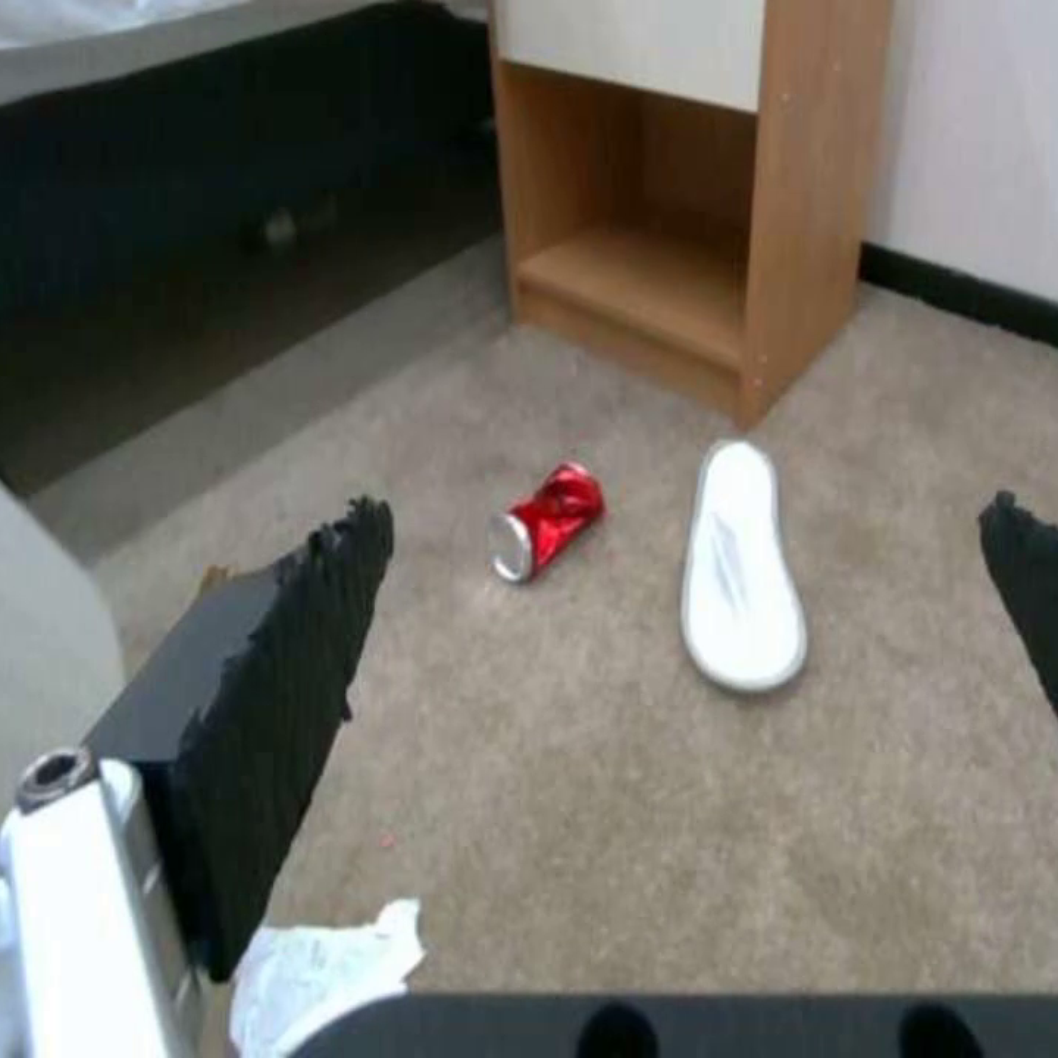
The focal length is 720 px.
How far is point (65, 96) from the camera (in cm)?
63.6
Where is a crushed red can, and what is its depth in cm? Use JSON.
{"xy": [550, 519], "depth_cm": 70.4}
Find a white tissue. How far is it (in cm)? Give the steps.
Location: (316, 963)
Edges: (231, 1000), (421, 962)
Size in pixels = sqrt((421 - 231)^2 + (1000 - 962)^2) = 194 px
Actual size ≈ 11.6 cm
Depth = focal length * actual size / size in pixels = 720 * 11.6 / 194 = 43.1 cm
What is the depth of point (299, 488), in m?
0.809
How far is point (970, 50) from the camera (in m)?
0.903
